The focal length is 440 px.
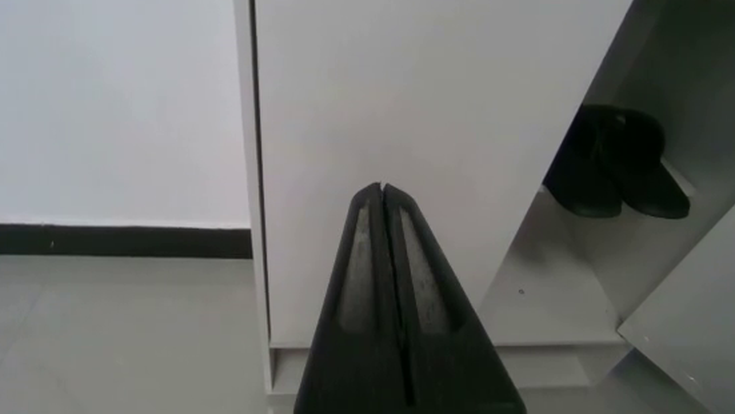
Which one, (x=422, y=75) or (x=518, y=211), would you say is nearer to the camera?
(x=422, y=75)

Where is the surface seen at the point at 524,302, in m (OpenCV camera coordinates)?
(0.156, 0.095, 0.438)

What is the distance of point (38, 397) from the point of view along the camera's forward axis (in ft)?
1.307

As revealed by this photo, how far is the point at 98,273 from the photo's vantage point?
19.98 inches

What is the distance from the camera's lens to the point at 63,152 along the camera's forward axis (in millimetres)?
438

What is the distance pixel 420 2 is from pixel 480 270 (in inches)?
7.58

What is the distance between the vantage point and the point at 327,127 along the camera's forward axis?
8.65 inches

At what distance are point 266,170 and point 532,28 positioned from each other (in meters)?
0.145

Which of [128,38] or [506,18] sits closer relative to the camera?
[506,18]

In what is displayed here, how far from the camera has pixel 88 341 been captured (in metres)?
0.446

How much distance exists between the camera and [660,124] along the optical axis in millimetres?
399

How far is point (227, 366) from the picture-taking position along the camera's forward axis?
1.466 ft

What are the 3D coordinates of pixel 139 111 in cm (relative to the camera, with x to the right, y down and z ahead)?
(-22.3, -9.3, 41.6)

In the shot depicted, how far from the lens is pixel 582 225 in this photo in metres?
0.503

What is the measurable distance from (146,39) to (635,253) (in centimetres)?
48.9

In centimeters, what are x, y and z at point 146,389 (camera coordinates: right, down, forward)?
(-22.1, 18.2, 41.8)

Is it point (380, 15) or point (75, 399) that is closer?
point (380, 15)

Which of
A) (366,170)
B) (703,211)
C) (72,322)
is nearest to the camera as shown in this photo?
(366,170)

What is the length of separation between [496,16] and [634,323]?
1.121 feet

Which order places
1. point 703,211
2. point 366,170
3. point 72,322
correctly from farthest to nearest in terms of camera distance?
1. point 72,322
2. point 703,211
3. point 366,170

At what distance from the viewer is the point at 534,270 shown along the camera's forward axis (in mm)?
470

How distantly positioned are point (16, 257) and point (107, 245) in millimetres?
116

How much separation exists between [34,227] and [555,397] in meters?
0.620
